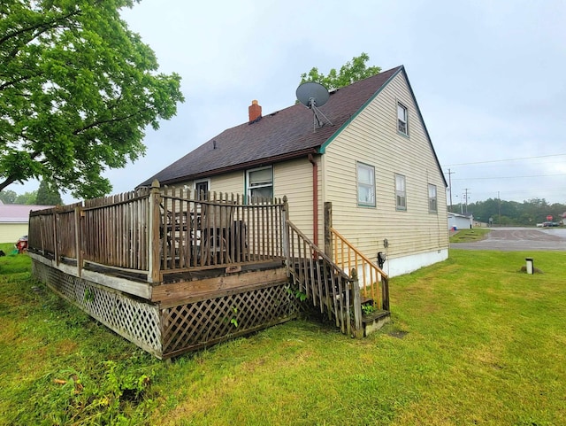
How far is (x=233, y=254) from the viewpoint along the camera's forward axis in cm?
442

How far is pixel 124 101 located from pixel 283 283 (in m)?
9.34

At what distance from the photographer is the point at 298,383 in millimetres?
3033

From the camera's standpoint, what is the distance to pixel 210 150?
1284 centimetres

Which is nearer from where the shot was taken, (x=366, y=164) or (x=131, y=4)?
(x=366, y=164)

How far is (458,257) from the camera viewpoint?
14102 millimetres

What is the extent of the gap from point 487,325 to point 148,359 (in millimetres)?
5486

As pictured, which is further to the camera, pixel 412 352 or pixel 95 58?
pixel 95 58

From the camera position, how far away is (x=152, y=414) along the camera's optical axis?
253 centimetres

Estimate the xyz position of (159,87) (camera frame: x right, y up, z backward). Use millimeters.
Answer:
(-4577, 4659, -10070)

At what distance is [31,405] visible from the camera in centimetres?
267

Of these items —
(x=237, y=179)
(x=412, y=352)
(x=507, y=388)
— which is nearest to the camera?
(x=507, y=388)

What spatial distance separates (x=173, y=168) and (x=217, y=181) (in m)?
4.81

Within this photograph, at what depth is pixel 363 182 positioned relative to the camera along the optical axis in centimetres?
814

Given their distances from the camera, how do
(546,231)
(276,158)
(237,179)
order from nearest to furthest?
(276,158)
(237,179)
(546,231)

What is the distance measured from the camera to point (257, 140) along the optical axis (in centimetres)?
1016

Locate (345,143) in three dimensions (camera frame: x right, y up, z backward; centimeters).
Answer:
(169, 188, -738)

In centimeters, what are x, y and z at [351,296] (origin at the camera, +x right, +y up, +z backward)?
(114, -139, -452)

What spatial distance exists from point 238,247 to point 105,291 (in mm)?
2482

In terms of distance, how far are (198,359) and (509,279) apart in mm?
9374

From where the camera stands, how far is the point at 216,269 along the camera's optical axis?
470 cm

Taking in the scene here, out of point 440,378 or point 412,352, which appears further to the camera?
point 412,352

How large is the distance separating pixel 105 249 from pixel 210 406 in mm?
3041
